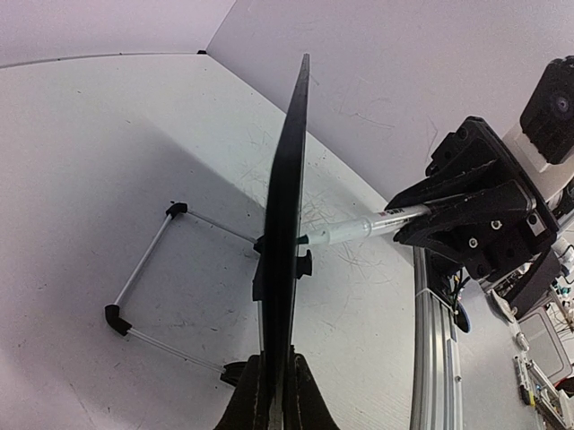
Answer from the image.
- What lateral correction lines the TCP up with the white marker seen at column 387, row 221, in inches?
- Just about 1.9 inches to the right.
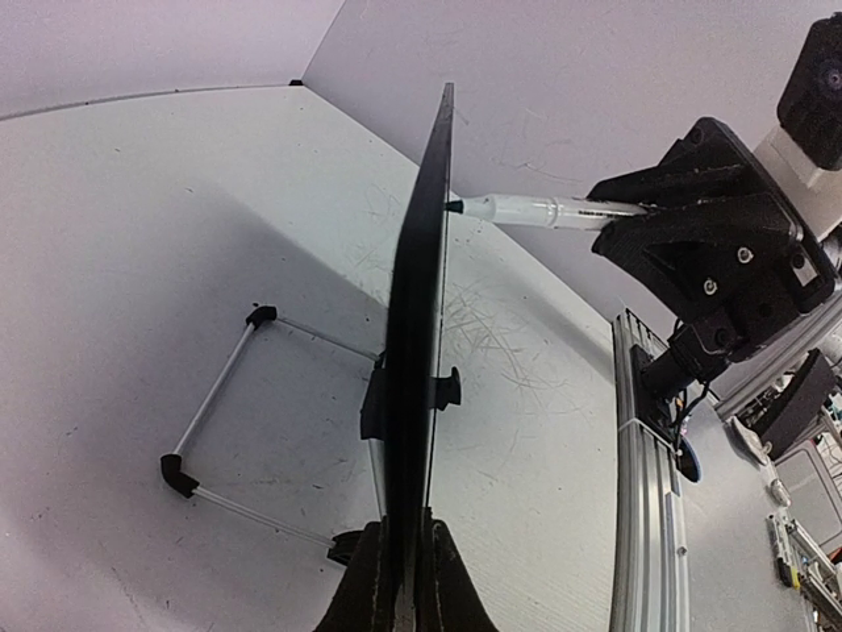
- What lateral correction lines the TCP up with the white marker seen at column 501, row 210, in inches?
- Just about 1.0 inches to the right.
